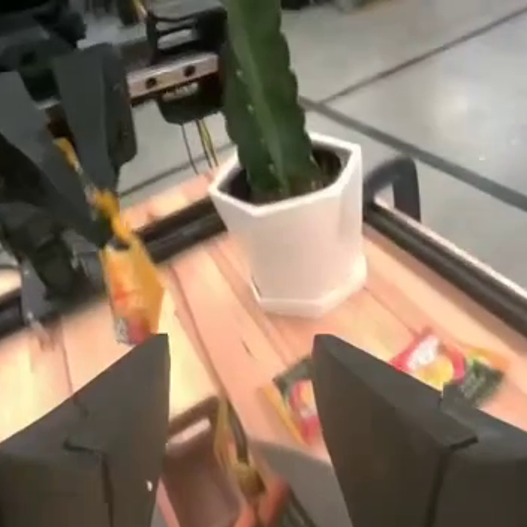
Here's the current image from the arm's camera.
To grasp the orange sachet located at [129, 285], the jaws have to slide left.
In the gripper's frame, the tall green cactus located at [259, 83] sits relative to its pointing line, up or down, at 6.1 cm up.
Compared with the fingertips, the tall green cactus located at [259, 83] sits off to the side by 3.6 cm to the right.
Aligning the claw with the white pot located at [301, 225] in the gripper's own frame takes 7.7 cm to the right and 5.4 cm down.
